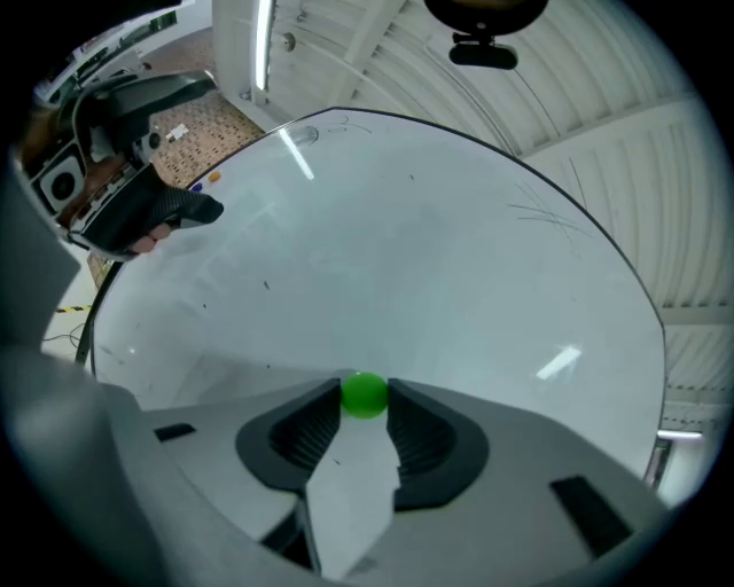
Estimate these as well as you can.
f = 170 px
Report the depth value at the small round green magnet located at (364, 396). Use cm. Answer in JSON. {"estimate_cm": 10.2}
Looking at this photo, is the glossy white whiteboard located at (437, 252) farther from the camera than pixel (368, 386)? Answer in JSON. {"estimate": true}
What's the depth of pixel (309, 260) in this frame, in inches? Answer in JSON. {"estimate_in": 5.7}
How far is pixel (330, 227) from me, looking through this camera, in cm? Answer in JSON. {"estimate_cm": 15.9}
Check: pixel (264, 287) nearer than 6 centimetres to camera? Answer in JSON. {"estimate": false}
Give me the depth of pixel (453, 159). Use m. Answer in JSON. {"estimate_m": 0.214}
